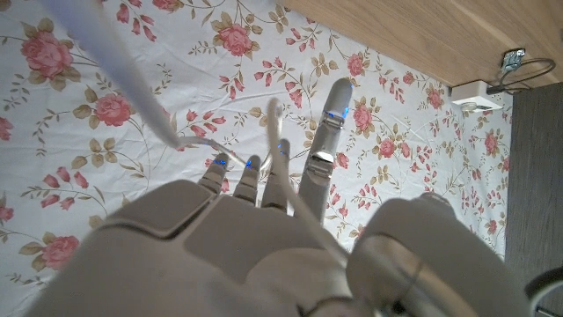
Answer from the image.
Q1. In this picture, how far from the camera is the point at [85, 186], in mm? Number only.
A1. 316

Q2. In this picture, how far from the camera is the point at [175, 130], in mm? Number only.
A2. 356

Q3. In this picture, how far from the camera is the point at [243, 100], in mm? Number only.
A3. 394

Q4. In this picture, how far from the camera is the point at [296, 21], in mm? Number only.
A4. 426

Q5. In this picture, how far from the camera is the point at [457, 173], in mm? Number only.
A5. 636

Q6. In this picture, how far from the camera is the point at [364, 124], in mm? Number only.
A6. 495

